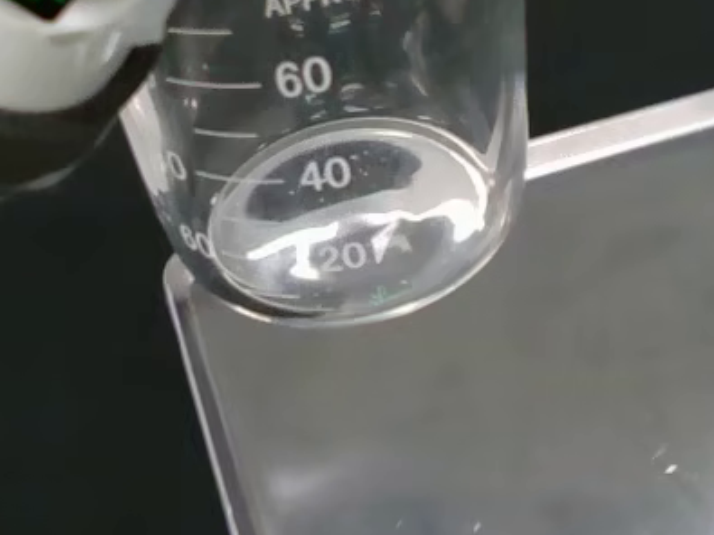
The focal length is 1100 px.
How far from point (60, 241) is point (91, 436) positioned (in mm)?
90

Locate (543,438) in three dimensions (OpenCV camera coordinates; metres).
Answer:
(0.041, 0.038, 0.245)

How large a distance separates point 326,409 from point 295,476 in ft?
0.07

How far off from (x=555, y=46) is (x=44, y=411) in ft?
0.65

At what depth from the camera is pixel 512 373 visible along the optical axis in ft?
0.85

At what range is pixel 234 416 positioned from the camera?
25.8 cm

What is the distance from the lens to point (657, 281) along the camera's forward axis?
27.8 centimetres

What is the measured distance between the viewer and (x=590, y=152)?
0.32 metres

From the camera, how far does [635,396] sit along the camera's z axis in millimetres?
252

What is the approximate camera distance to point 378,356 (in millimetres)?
268

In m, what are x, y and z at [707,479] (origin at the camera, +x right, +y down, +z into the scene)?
(0.073, 0.044, 0.234)

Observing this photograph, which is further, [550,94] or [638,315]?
[550,94]

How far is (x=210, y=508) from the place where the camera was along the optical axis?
0.838ft

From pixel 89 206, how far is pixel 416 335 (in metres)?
0.14

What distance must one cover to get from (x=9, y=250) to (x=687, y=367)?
0.22 m

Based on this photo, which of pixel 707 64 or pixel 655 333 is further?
pixel 707 64

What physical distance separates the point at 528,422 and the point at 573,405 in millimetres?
11

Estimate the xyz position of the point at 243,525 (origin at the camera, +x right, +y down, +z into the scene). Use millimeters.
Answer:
(-25, 56, 237)

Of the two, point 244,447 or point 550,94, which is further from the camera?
point 550,94

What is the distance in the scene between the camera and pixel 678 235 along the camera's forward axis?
28.9cm

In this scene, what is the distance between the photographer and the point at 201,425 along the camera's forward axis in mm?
263
